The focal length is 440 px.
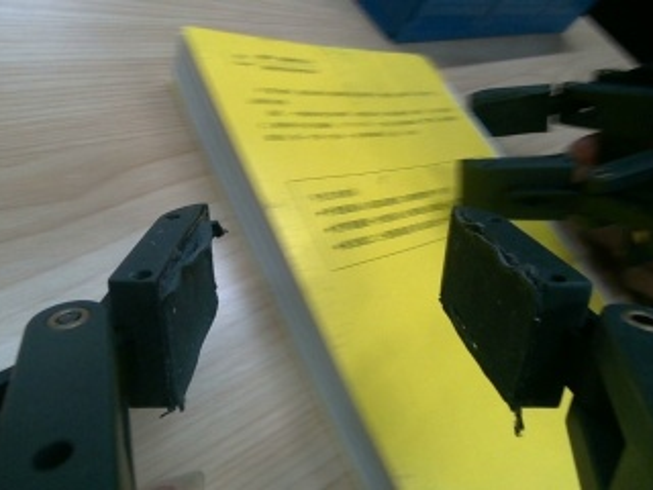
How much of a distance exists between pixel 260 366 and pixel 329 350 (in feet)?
0.077

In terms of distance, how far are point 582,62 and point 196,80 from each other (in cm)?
37.4

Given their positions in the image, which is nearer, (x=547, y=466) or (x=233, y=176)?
(x=547, y=466)

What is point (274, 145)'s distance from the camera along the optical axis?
0.151 metres

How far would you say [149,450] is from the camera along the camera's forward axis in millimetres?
109

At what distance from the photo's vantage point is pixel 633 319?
2.85 inches

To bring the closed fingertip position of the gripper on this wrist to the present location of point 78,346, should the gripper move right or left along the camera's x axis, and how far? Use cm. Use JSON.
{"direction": "left", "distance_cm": 3.6}

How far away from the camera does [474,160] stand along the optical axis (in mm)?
174

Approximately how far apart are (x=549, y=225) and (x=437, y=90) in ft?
0.293

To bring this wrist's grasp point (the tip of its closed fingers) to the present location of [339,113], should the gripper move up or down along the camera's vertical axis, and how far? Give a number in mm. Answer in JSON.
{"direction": "up", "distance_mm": 49}

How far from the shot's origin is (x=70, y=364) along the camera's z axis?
6.0cm

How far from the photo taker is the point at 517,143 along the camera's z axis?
0.273m

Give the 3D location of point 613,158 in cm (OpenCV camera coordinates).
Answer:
(14.0, -4.2, 22.3)

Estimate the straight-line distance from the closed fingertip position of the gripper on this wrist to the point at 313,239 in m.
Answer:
0.031

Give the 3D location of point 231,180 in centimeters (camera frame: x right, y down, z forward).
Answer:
(-3.3, -2.2, 15.4)

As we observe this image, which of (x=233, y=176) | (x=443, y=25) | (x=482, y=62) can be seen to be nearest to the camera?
(x=233, y=176)

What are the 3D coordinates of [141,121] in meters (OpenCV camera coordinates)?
(-0.069, -0.046, 0.160)

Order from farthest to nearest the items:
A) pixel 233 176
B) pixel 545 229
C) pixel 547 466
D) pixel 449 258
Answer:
pixel 545 229 → pixel 233 176 → pixel 547 466 → pixel 449 258

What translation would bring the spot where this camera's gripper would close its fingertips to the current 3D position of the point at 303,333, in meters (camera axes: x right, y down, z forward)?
(-0.006, 0.032, 0.027)

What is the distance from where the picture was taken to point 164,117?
16.6 cm

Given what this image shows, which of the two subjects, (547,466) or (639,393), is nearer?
(639,393)

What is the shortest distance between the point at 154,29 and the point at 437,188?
0.461ft

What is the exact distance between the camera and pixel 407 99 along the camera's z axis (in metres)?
0.214

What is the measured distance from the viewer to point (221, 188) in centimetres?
16.1

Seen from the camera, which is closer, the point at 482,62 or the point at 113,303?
the point at 113,303

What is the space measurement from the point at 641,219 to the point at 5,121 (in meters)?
0.213

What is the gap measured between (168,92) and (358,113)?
7.8cm
